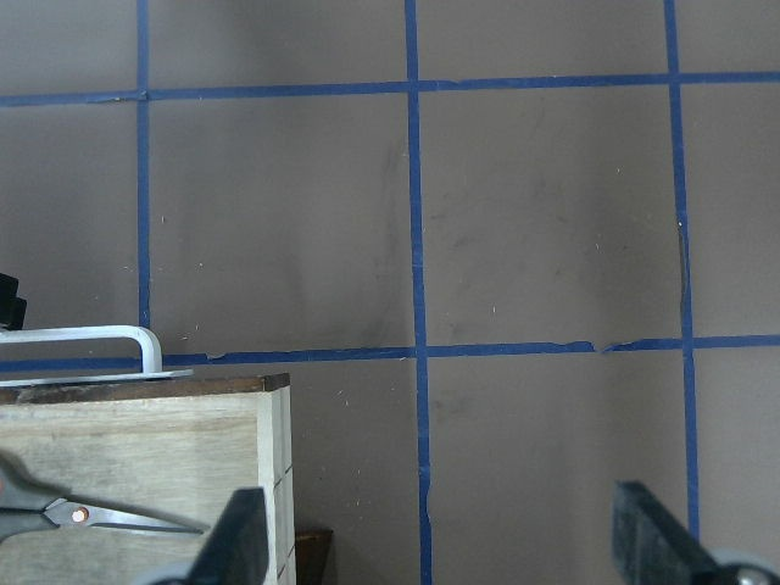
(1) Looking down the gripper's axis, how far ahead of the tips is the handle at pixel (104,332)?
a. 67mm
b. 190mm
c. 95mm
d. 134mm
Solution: b
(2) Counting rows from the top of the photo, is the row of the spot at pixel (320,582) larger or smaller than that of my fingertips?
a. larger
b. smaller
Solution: a
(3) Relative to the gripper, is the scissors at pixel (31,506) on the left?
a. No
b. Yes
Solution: b
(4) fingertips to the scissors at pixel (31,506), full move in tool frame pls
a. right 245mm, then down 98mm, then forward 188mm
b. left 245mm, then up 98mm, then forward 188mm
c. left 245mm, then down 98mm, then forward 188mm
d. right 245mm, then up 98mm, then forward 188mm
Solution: c
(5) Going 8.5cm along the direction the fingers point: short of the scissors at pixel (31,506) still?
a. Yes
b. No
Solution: a
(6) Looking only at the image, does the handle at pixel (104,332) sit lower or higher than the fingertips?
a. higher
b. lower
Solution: a
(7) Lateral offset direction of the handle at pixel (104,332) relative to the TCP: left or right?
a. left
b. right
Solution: a
